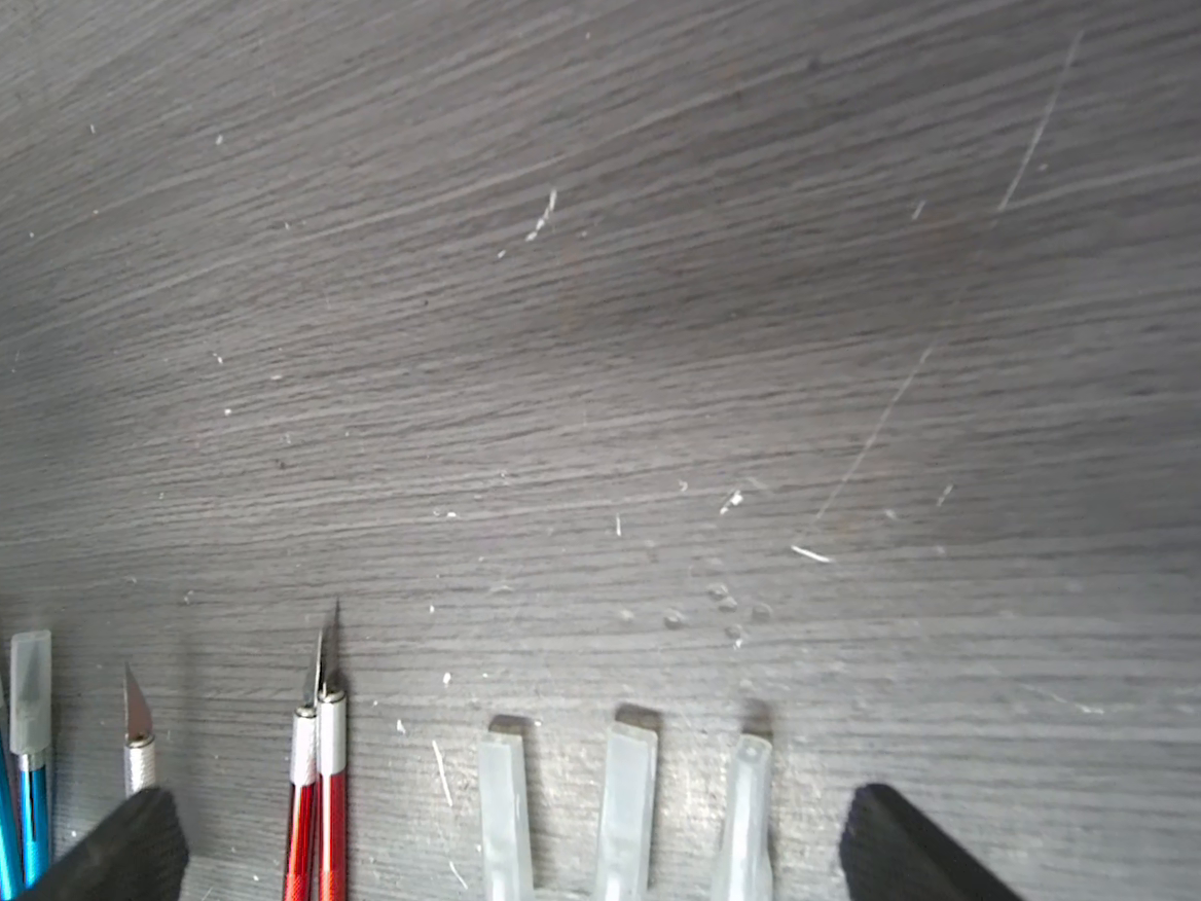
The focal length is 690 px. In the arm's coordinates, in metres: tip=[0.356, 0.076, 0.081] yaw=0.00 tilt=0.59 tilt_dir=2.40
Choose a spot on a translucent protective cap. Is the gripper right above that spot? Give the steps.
Translucent protective cap: pixel (741, 875)
Spot straight below the gripper: (666, 641)
Offset right in the picture ≈ 0.019 m
Offset up in the picture ≈ -0.043 m
Picture right, in the arm's axes = (cos(yaw), sin(yaw)) = (cos(0.00), sin(0.00)) = (1.000, 0.000)
Picture up, in the arm's axes = (-sin(yaw), cos(yaw)) = (0.000, 1.000)
Move = offset right · picture right + offset up · picture up = 0.019 · (1.000, 0.000) + (-0.043) · (0.000, 1.000) = (0.019, -0.043) m
Target = tip + move = (0.356, 0.076) + (0.019, -0.043) = (0.375, 0.033) m
Distance to move = √(0.019² + (-0.043)²) = 0.047 m
Lined up (within 0.02 m)? 0.047 ≥ 0.02, so no
